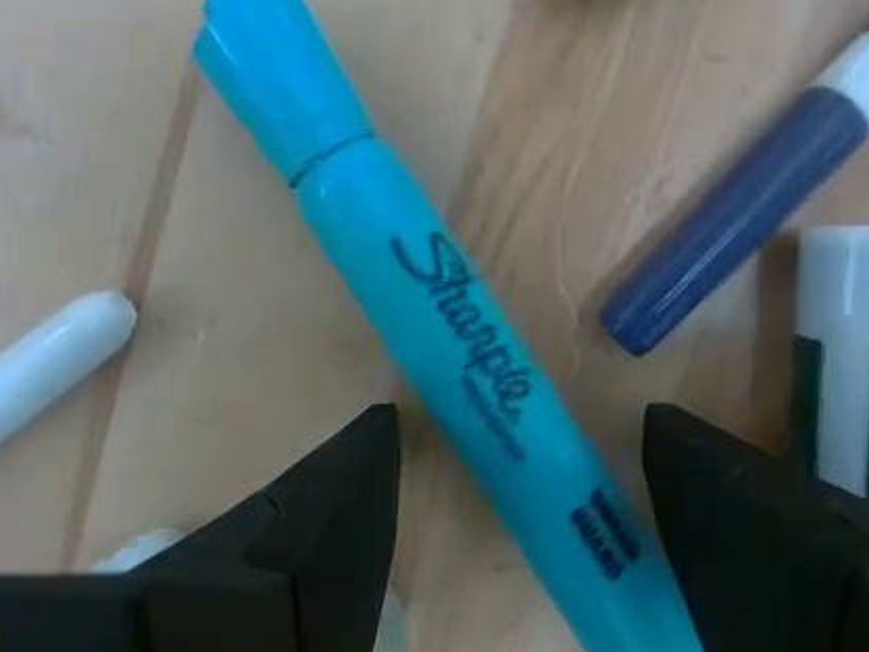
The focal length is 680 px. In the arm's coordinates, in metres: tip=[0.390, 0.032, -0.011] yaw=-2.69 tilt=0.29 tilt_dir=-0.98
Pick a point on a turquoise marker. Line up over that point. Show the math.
Turquoise marker: at (455, 382)
Spot straight below the gripper: (522, 423)
Offset right in the image: about -0.009 m
Offset up in the image: about 0.011 m
Image right, in the arm's axes = (cos(yaw), sin(yaw)) = (cos(-2.69), sin(-2.69)) = (-0.900, -0.436)
Image up, in the arm's axes = (-sin(yaw), cos(yaw)) = (0.436, -0.900)
Move = offset right * image right + offset up * image up = -0.009 * (-0.900, -0.436) + 0.011 * (0.436, -0.900) = (0.013, -0.006) m
Goal = tip + move = (0.390, 0.032) + (0.013, -0.006) = (0.403, 0.026) m
Distance to move = sqrt(0.013^2 + (-0.006)^2) = 0.014 m
Lined up before moving (within 0.02 m)? 0.014 < 0.02, so yes
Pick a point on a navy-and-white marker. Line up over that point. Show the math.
Navy-and-white marker: at (811, 140)
Spot straight below the gripper: (522, 423)
Offset right in the image: about 0.040 m
Offset up in the image: about 0.043 m
Image right, in the arm's axes = (cos(yaw), sin(yaw)) = (cos(-2.69), sin(-2.69)) = (-0.900, -0.436)
Image up, in the arm's axes = (-sin(yaw), cos(yaw)) = (0.436, -0.900)
Move = offset right * image right + offset up * image up = 0.040 * (-0.900, -0.436) + 0.043 * (0.436, -0.900) = (-0.017, -0.056) m
Goal = tip + move = (0.390, 0.032) + (-0.017, -0.056) = (0.373, -0.024) m
Distance to move = sqrt((-0.017)^2 + (-0.056)^2) = 0.059 m
Lined up before moving (within 0.02 m)? 0.059 >= 0.02, so no
